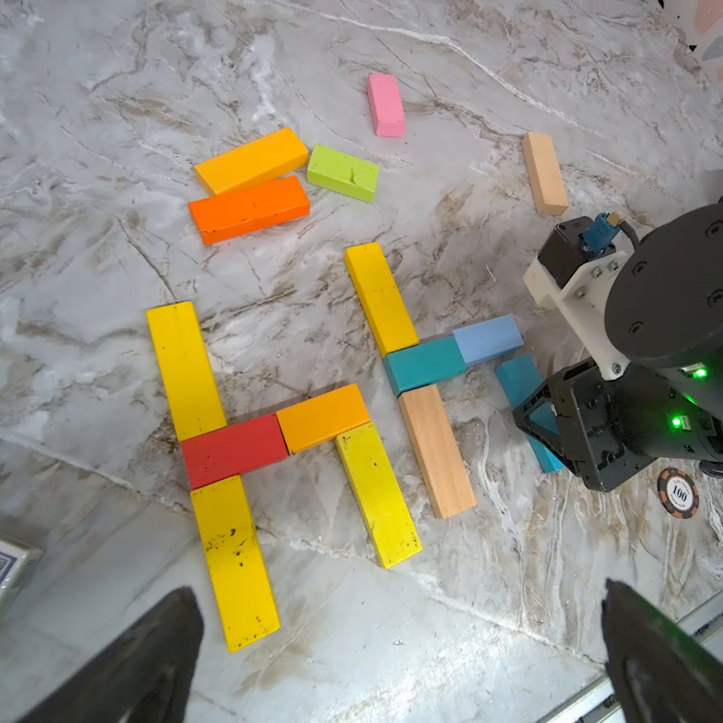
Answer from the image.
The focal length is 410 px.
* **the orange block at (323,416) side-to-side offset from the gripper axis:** left: 5 cm
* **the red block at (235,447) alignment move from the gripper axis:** left: 11 cm, down: 7 cm
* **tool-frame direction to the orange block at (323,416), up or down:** down
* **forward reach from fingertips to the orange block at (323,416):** 18 cm
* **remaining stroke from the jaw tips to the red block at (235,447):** 15 cm
